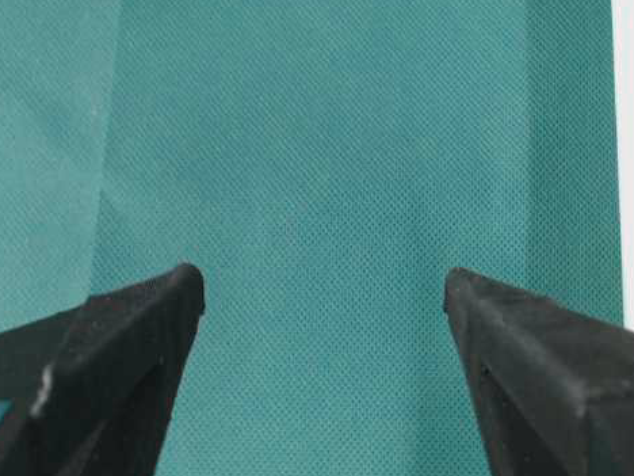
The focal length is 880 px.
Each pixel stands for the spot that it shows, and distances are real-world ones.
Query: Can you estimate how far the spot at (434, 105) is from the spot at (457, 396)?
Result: 83 mm
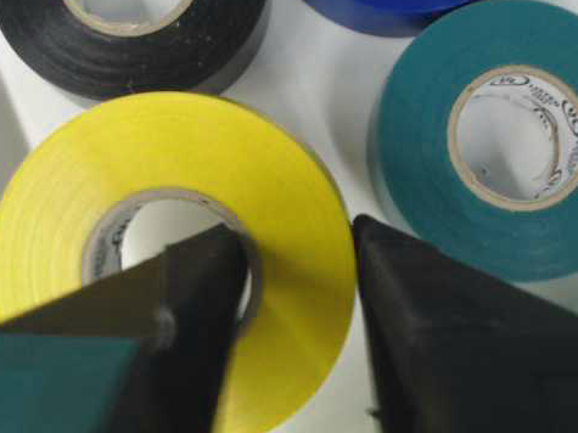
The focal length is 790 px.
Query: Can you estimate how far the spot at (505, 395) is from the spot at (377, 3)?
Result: 143 mm
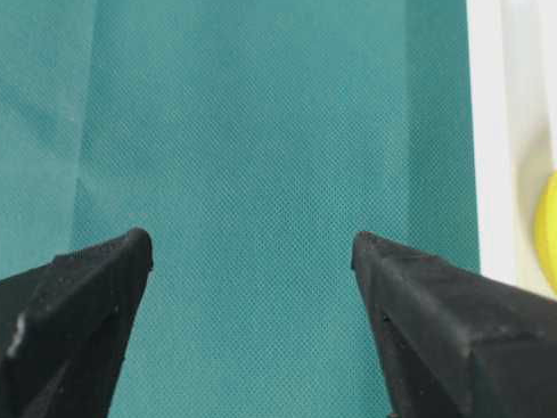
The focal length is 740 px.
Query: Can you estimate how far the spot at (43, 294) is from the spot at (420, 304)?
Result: 56 mm
